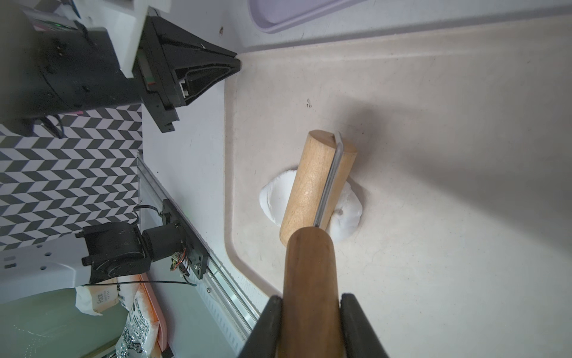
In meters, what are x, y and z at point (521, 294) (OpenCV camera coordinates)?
(0.139, 0.062, 0.122)

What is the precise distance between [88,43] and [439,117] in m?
0.28

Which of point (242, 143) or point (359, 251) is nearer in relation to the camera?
point (359, 251)

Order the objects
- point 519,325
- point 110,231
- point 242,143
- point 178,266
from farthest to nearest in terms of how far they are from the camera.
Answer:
1. point 178,266
2. point 110,231
3. point 242,143
4. point 519,325

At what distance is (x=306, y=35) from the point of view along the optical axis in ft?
0.60

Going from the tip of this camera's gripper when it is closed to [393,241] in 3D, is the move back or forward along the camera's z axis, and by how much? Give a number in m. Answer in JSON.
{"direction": "forward", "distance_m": 0.071}

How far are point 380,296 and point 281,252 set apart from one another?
118 millimetres

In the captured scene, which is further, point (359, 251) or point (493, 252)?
point (359, 251)

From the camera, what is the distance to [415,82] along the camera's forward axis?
0.14m

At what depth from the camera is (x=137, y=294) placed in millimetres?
659

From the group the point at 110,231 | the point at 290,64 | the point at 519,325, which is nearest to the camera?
the point at 519,325

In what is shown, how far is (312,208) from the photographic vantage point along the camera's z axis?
0.15m

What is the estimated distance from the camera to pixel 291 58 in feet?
0.64

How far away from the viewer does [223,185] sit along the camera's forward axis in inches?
11.55

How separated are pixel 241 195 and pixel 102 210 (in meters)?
0.64

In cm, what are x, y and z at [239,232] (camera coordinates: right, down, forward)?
(-8.4, 6.6, 30.3)

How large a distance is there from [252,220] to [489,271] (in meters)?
0.23

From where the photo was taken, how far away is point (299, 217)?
161 millimetres

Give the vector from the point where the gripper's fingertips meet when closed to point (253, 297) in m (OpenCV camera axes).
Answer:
(-0.069, 0.109, 0.212)

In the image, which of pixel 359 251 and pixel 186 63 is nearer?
pixel 359 251

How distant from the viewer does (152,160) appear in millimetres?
492

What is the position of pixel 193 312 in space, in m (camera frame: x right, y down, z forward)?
(-0.237, 0.274, 0.466)

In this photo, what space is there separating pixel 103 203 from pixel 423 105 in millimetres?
842

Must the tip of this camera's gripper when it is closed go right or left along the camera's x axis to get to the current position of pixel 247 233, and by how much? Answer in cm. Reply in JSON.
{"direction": "left", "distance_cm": 7.3}

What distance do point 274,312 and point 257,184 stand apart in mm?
189

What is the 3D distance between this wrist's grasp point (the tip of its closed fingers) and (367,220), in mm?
101

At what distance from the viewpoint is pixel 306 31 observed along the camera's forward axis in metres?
0.18
